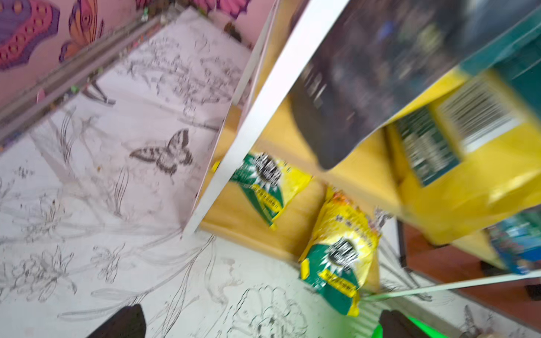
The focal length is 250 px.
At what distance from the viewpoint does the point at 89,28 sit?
1.322ft

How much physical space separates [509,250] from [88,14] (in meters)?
0.588

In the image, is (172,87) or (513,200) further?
(172,87)

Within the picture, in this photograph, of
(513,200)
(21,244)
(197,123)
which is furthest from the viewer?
(197,123)

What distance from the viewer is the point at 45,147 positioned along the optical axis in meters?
0.280

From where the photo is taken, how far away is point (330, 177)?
0.566 ft

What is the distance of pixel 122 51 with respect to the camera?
39.8 cm

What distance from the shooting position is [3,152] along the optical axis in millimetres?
259

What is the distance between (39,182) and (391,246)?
526 millimetres

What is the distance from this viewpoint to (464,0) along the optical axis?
96mm

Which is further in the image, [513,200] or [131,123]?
[131,123]

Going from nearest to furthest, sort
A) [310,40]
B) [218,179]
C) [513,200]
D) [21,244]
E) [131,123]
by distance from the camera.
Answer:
[310,40] → [513,200] → [218,179] → [21,244] → [131,123]

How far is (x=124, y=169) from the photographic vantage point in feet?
1.008

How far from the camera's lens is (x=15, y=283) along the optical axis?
0.218 meters

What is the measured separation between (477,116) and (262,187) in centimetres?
22.2

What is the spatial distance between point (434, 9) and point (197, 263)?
0.977 feet

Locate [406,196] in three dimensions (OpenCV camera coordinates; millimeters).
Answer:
(100, 19, 188)

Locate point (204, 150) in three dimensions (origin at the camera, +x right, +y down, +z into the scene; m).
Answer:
(-0.100, -0.026, 0.374)

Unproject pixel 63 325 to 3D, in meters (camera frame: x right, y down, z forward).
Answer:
(-0.192, 0.136, 0.219)

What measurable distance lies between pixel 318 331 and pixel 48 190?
0.358 meters

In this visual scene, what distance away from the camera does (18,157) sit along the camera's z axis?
10.37 inches

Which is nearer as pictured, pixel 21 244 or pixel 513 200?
pixel 513 200

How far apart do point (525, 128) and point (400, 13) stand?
8.8cm
